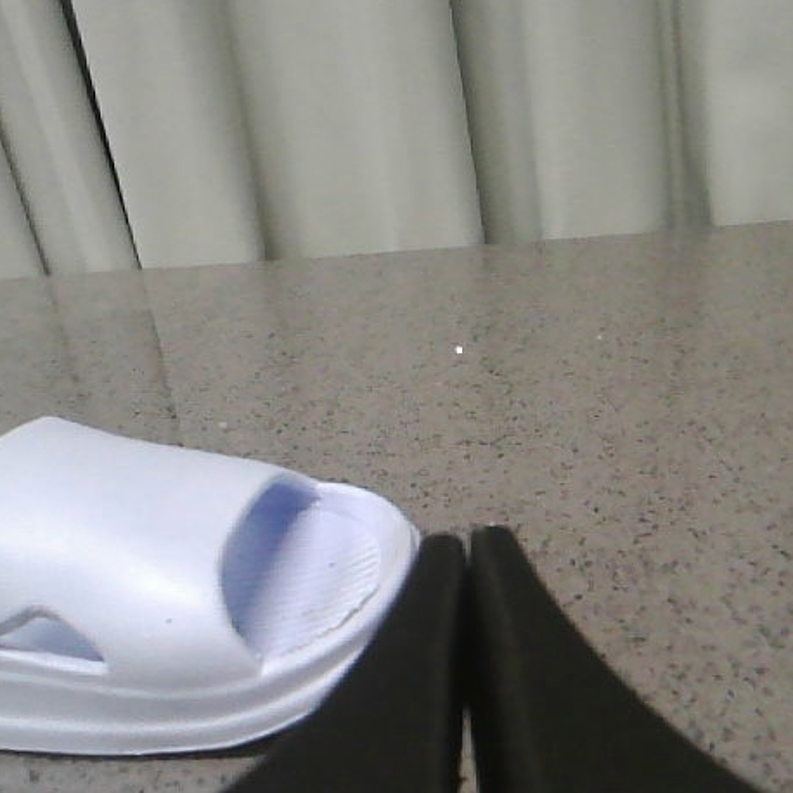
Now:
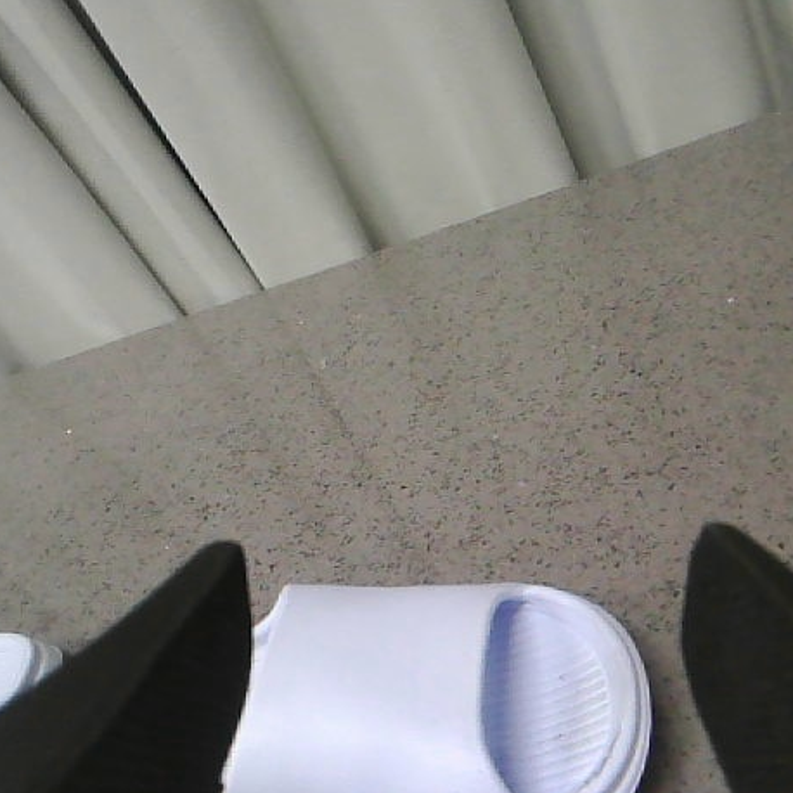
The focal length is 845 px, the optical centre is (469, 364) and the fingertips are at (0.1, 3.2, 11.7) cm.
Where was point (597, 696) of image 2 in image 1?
[363, 575]
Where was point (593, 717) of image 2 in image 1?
[352, 592]
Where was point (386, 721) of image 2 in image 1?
[110, 540]
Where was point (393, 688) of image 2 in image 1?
[131, 515]
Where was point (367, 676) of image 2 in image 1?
[105, 499]
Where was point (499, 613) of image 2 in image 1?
[277, 495]
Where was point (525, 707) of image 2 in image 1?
[281, 589]
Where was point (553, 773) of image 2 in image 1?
[290, 634]
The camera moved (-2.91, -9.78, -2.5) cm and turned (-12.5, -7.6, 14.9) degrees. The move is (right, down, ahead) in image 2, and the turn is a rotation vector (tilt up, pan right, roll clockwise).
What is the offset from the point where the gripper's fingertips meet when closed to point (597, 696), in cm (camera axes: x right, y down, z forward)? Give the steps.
Same point in image 1: (363, 575)
Lens distortion: small
Without the rotation = (363, 575) rotated by (12.5, 7.6, -14.9) degrees = (509, 393)
Disparity in y = 393 − 696 = -303 px
Pixels from centre = 393 − 364 = 29 px
Depth = (focal length × move down − pixels from centre × move ahead) ÷ disparity = (845 × (-9.78) − 29 × (-2.5)) ÷ (-303) = (-8264.1 − (-72.5)) ÷ (-303) = -8191.6 ÷ (-303) = 27.0 cm
Right of the camera = (x − centre x) × depth ÷ focal length = (597 − 469) × 27.0 ÷ 845 = 4.1 cm
Down from the camera = (y − centre y) × depth ÷ focal length = (696 − 364) × 27.0 ÷ 845 = 10.6 cm
Offset = (right, down, depth) − fingertips = (4.1, 10.6, 27.0) − (0.1, 3.2, 11.7) = (4.0, 7.4, 15.3) cm
If I closed now, would that point be between the fingertips? no
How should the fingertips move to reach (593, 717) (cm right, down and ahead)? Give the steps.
Same point in image 1: (352, 592)
Lens distortion: small
Without the rotation = (352, 592) rotated by (12.5, 7.6, -14.9) degrees = (503, 410)
Disparity in y = 410 − 717 = -307 px
Pixels from centre = 410 − 364 = 46 px
Depth = (focal length × move down − pixels from centre × move ahead) ÷ disparity = (845 × (-9.78) − 46 × (-2.5)) ÷ (-307) = (-8264.1 − (-115)) ÷ (-307) = -8149.1 ÷ (-307) = 26.5 cm
Right of the camera = (x − centre x) × depth ÷ focal length = (593 − 469) × 26.5 ÷ 845 = 3.9 cm
Down from the camera = (y − centre y) × depth ÷ focal length = (717 − 364) × 26.5 ÷ 845 = 11.1 cm
Offset = (right, down, depth) − fingertips = (3.9, 11.1, 26.5) − (0.1, 3.2, 11.7) = (3.8, 7.9, 14.8) cm
If I closed now, would that point be between the fingertips? no
